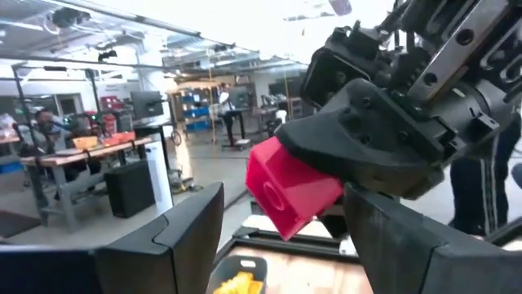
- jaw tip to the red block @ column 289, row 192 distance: 0.2 centimeters
